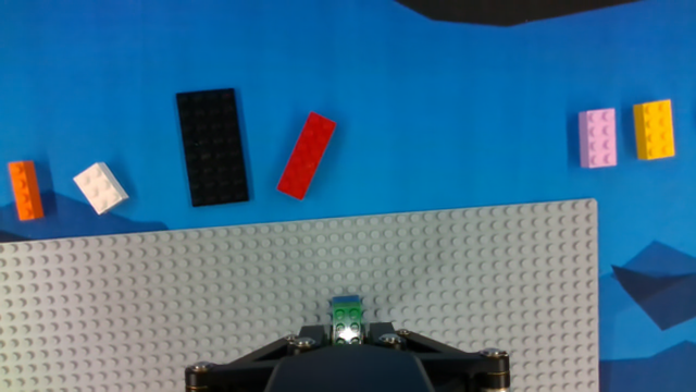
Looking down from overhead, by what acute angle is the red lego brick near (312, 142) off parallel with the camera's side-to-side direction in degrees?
66

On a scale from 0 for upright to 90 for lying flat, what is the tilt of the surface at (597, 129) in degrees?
87

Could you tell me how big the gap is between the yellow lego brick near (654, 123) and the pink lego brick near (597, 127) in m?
0.015

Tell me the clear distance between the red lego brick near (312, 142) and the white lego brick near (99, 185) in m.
0.083

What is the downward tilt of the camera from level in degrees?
85

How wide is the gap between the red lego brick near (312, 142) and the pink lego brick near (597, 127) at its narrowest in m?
0.138

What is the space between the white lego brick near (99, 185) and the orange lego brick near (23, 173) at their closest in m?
0.023

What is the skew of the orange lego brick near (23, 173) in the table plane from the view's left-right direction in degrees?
81

